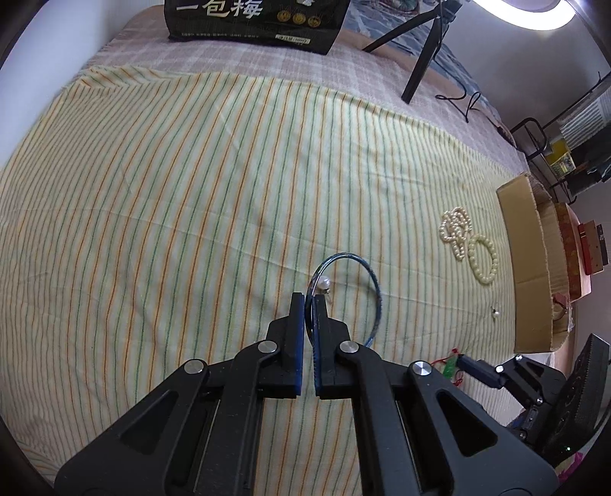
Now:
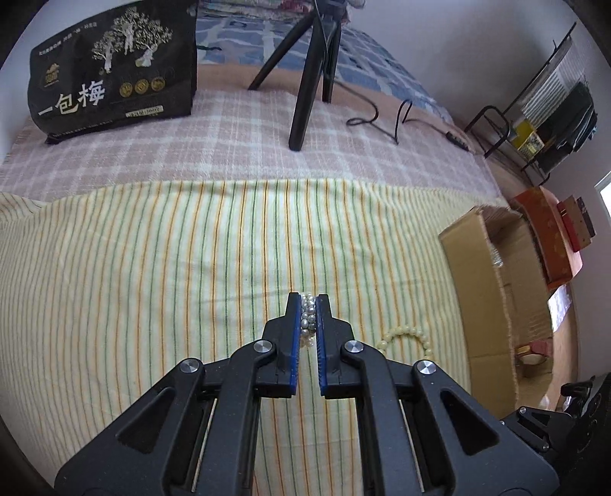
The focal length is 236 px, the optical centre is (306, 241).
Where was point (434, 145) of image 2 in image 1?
[490, 132]
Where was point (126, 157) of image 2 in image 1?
[283, 65]
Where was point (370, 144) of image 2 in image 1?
[452, 116]
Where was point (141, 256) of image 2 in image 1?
[319, 130]
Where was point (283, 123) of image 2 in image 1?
[396, 83]
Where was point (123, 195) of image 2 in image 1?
[292, 88]
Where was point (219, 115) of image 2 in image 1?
[351, 62]
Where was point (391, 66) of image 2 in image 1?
[453, 63]
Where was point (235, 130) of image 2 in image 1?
[366, 76]
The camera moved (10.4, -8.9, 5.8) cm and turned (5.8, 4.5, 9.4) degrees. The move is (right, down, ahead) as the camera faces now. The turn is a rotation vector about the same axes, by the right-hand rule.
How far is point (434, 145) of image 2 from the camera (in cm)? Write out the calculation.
Same point in image 1: (490, 132)
Lens distortion: too large to triangulate
Estimated depth ≈ 35.6 cm
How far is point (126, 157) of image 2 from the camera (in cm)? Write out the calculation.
Same point in image 1: (283, 65)
Lens distortion: too large to triangulate
Estimated depth ≈ 17.3 cm
